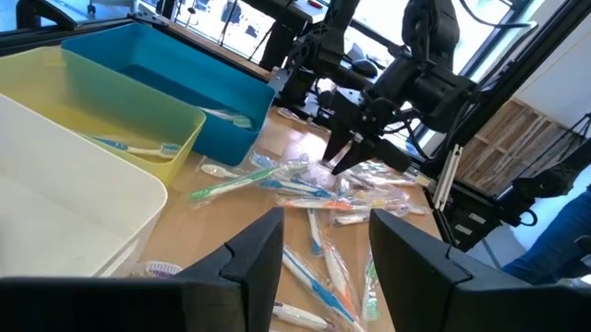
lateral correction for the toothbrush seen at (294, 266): Left
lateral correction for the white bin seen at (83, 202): Left
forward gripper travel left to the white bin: 5.4 in
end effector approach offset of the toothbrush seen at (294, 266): 6.9 in
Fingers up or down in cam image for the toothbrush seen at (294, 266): Down
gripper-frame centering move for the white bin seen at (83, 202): 7.8 in left, 2.4 in down
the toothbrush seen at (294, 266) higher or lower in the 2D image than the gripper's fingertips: Lower
